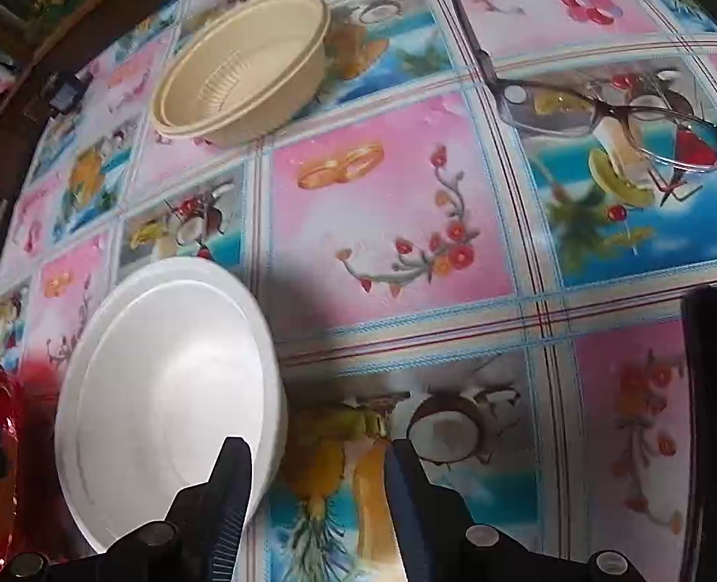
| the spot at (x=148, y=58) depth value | 452 millimetres |
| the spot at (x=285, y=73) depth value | 234 millimetres |
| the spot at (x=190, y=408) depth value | 228 millimetres |
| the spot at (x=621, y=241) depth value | 175 millimetres |
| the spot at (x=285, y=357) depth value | 222 millimetres |
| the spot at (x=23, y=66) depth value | 1071 millimetres |
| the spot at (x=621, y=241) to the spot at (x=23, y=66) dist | 1725 millimetres |
